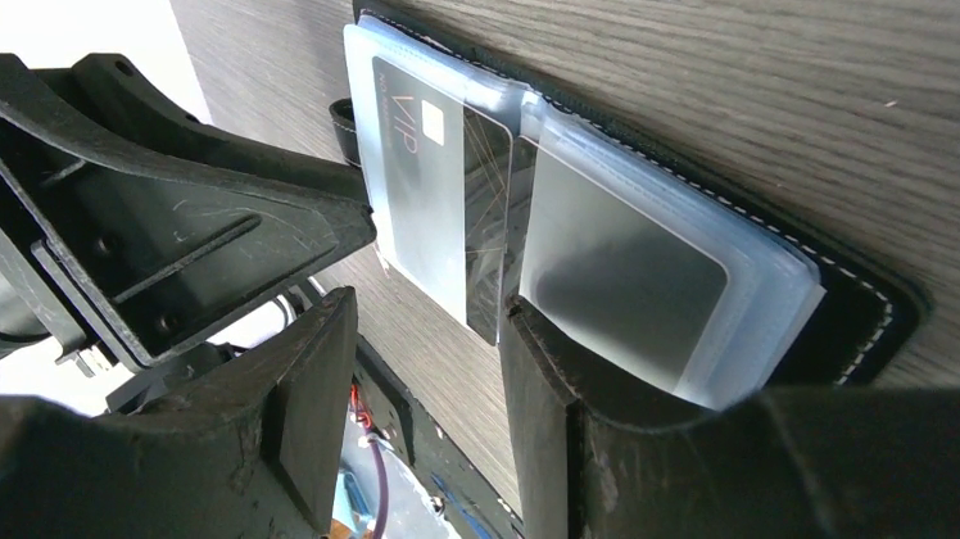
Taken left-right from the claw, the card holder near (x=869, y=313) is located 6.7 centimeters to the right.
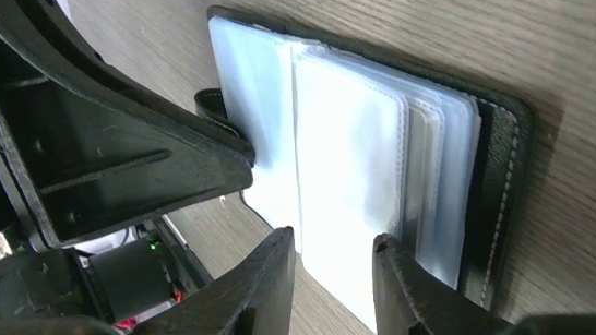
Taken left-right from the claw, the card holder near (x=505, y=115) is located 4.1 centimeters to the right.
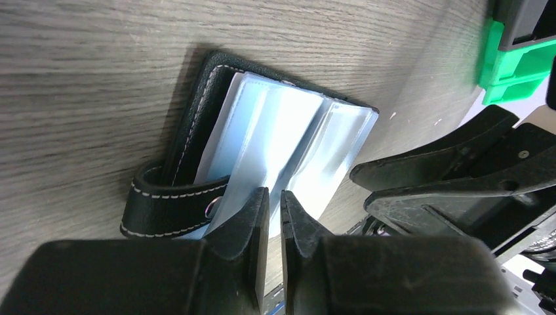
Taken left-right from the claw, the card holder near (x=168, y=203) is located 3.3 centimeters to the left.
